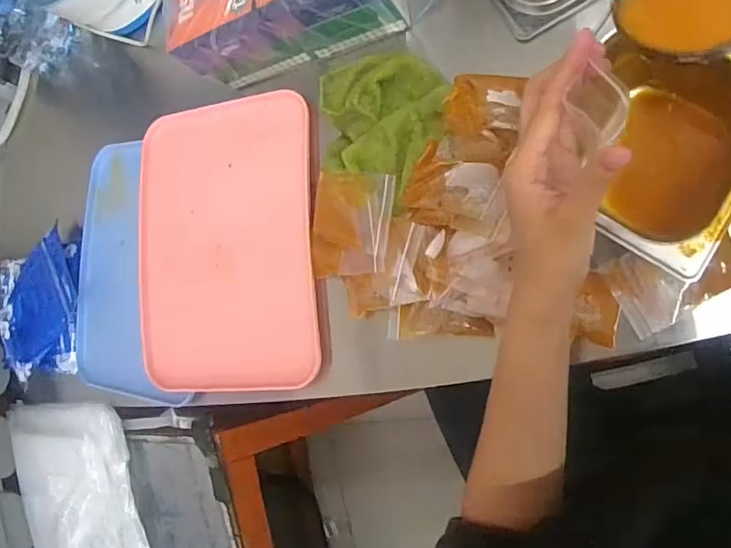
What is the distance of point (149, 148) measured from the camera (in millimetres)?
667

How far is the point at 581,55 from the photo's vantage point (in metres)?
0.293

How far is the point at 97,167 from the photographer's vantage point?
0.741 metres

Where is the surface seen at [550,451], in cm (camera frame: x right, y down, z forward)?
(12.3, 12.8, 38.9)

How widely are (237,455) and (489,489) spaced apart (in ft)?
1.194

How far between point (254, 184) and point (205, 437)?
0.940 feet

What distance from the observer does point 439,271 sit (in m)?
0.513

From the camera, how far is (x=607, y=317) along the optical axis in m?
0.462

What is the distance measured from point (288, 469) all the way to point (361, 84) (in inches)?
40.89

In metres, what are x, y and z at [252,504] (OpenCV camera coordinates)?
(-0.152, 0.278, 0.678)

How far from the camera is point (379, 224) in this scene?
1.729ft

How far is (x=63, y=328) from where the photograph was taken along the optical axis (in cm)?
72.4

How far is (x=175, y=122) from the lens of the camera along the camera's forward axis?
651mm

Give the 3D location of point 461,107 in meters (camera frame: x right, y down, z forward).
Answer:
(0.085, -0.152, 0.520)

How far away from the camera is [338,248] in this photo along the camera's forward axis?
0.560m
